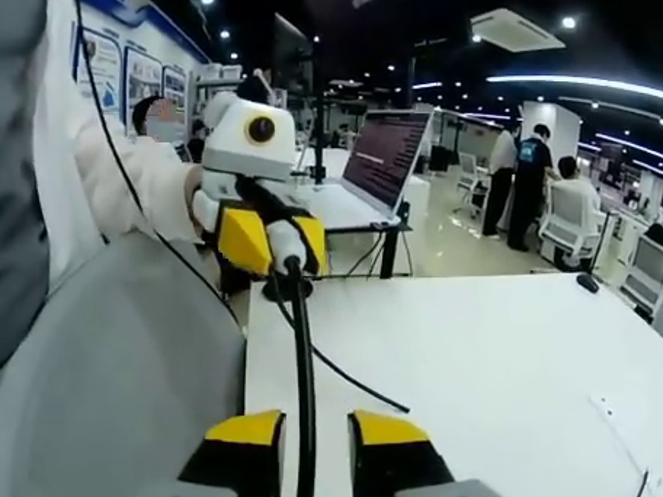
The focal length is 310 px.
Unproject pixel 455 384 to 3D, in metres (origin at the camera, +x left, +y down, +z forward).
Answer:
(-0.195, 0.206, 0.414)

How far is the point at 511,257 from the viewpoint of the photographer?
291.4 cm

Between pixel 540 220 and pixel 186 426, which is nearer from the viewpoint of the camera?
pixel 186 426

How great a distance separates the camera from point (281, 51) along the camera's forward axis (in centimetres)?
111.5

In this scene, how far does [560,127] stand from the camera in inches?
166.34

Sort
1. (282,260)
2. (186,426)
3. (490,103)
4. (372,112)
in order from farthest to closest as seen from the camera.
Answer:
(490,103), (372,112), (186,426), (282,260)

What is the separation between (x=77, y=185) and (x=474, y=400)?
579mm

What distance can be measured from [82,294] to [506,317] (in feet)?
2.403

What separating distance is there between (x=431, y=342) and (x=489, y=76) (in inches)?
217.08

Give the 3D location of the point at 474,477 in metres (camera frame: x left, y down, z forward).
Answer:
(-0.177, 0.268, 0.262)

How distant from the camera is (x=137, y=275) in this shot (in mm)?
292

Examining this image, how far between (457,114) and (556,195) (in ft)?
11.067

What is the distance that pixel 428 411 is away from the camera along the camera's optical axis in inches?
14.33

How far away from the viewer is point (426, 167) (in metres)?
5.634

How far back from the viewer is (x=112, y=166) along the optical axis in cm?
27.7

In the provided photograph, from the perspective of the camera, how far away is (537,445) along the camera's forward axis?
28.9 cm

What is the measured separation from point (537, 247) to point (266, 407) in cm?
380.7

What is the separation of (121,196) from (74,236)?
0.081m

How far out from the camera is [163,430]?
22.3 cm

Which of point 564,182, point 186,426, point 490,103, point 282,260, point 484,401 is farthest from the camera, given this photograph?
point 490,103

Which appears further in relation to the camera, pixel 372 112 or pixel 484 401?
pixel 372 112

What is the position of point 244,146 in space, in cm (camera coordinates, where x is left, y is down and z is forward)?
(7.0, -8.6, 23.8)

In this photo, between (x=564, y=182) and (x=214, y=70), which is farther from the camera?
(x=214, y=70)
